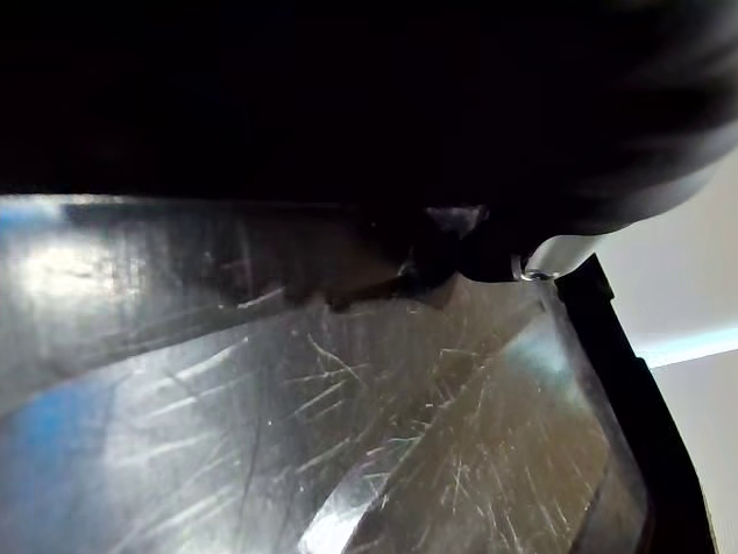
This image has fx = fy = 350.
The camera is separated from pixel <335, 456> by 0.087 m.
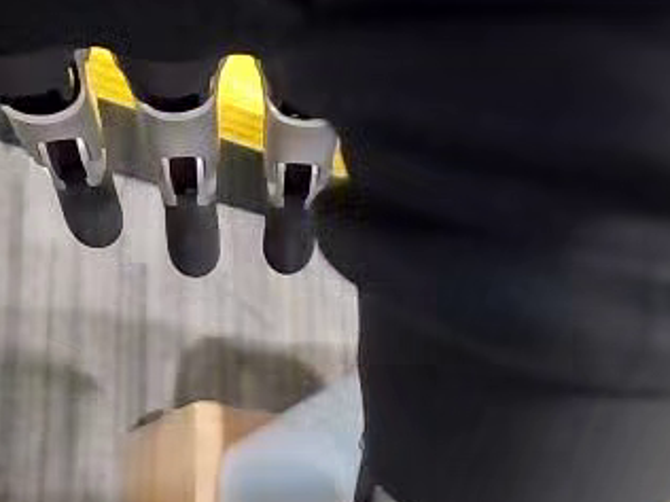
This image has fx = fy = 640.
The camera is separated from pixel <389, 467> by 0.078 m.
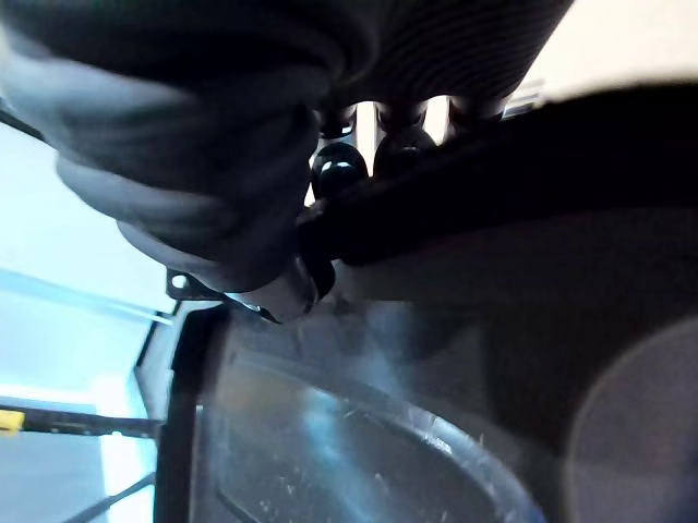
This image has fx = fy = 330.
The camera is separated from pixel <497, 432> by 0.100 m.
